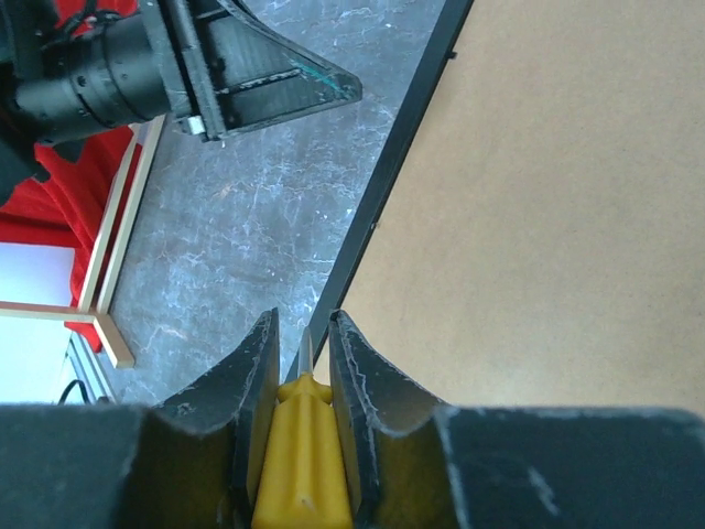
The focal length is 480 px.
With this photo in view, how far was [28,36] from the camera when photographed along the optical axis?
23.7 cm

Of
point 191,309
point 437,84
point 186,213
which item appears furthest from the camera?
point 186,213

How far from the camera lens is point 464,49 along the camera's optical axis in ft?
0.96

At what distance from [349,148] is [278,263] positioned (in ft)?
0.39

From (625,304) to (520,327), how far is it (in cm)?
4.7

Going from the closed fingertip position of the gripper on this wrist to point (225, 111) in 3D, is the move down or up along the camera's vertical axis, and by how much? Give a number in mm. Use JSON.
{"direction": "up", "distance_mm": 101}

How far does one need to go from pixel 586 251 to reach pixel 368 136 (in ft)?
0.62

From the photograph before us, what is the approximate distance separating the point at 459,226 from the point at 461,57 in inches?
4.15

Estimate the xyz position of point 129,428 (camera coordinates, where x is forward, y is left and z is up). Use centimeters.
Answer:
(3.1, 1.5, -1.1)

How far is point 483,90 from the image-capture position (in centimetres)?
28.1

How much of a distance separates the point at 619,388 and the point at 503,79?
16.9 cm

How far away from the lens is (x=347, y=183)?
37.2 cm

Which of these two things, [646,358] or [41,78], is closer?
[646,358]

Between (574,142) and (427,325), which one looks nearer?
(574,142)

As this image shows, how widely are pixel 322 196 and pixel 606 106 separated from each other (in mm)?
216

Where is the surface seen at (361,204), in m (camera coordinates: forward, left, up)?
(0.335, -0.006, 0.042)

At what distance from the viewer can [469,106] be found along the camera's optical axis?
285 mm

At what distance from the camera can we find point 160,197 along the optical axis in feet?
2.03

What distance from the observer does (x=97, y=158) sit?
1.932 feet

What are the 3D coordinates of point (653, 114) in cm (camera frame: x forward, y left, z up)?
(22.0, -13.1, 6.6)

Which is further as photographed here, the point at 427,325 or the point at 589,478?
the point at 427,325

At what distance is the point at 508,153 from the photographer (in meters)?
0.26

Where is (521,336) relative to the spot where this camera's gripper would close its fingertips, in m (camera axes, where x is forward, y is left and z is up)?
(0.096, -0.098, -0.019)

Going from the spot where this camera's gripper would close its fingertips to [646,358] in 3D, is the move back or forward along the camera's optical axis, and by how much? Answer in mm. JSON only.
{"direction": "forward", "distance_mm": 60}

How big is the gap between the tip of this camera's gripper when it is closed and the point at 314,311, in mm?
211

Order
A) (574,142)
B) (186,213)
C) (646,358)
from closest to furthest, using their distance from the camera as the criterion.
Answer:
(646,358), (574,142), (186,213)

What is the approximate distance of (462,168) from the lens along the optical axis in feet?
0.92
